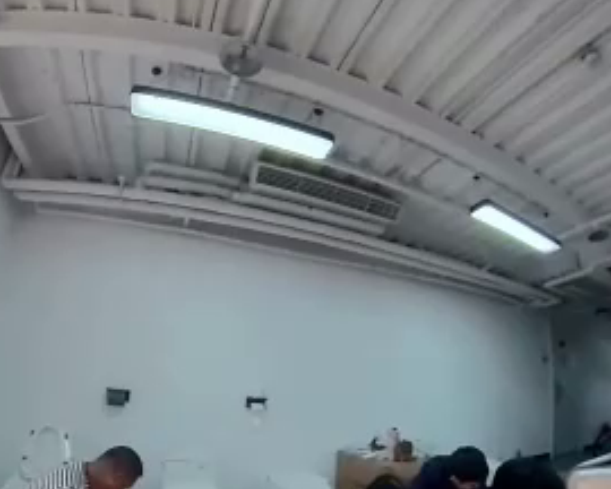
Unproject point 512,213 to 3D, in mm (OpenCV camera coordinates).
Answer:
(1595, -305, 2519)

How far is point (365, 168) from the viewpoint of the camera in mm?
2729

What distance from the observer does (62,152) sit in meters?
2.45

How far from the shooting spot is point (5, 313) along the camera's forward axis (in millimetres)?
2081

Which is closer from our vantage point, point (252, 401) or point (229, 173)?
point (252, 401)

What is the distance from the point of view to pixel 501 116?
2121 millimetres

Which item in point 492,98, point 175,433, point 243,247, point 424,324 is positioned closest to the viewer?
point 492,98

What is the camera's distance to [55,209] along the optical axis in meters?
2.51

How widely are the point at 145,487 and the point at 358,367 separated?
2140 millimetres

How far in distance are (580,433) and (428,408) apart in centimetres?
320.8

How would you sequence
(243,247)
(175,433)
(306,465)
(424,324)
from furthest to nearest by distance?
(424,324) → (243,247) → (306,465) → (175,433)

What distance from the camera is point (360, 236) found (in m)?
3.05

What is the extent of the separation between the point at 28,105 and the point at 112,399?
7.156ft

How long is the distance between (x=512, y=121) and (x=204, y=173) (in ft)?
7.24

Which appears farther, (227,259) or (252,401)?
(227,259)

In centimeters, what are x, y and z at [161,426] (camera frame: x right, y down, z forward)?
(-111.4, 134.2, 220.2)

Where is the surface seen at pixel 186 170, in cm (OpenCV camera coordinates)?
(-90.5, -59.6, 264.3)

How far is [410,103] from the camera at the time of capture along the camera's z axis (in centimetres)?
209.9

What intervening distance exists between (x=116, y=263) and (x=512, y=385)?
4.71m

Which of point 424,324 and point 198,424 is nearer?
point 198,424

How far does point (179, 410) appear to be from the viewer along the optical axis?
2.30 m

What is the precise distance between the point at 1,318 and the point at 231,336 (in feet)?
6.17

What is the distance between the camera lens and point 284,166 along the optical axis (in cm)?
267.8
